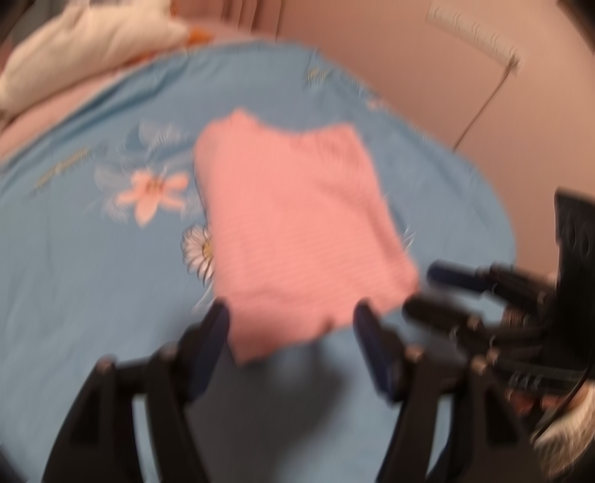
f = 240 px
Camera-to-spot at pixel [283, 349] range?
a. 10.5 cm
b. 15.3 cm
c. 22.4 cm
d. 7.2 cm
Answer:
b
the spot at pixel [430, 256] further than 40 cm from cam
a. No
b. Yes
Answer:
a
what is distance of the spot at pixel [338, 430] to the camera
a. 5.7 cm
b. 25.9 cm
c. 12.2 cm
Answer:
c
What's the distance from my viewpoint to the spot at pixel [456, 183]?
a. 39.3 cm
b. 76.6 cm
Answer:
a
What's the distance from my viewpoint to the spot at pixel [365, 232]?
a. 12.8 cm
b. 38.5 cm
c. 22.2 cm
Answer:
c
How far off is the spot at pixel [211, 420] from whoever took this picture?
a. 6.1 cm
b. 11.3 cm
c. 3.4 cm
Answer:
b
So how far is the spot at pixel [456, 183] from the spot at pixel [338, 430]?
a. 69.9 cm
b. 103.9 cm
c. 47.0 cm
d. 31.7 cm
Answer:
c
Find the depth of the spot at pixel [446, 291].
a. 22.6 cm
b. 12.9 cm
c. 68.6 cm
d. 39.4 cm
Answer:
a
